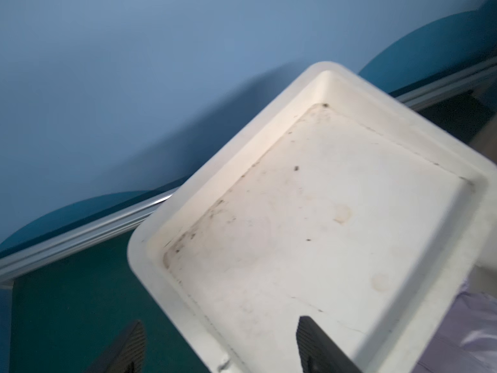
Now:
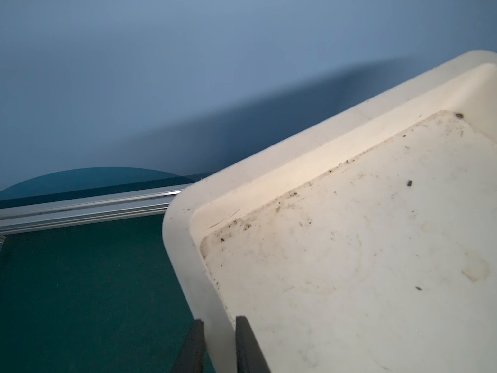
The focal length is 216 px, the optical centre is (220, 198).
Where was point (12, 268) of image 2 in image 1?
[25, 305]
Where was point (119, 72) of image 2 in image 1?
[76, 124]
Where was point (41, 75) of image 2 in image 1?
[16, 142]
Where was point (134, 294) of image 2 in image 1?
[134, 298]
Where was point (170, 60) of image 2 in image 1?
[113, 106]
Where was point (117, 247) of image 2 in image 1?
[112, 263]
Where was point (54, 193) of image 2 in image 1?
[47, 232]
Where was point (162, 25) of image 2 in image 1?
[99, 85]
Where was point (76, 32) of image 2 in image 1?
[35, 107]
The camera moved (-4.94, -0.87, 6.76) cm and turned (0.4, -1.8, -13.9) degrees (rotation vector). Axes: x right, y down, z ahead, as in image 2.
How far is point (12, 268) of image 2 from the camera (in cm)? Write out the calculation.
In image 1: (25, 305)
Lens distortion: small, but non-square pixels can throw off triangulation
Depth by eye ≈ 38.3 cm
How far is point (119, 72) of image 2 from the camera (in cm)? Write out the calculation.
In image 1: (76, 124)
Lens distortion: small, but non-square pixels can throw off triangulation
Depth by eye ≈ 22.5 cm
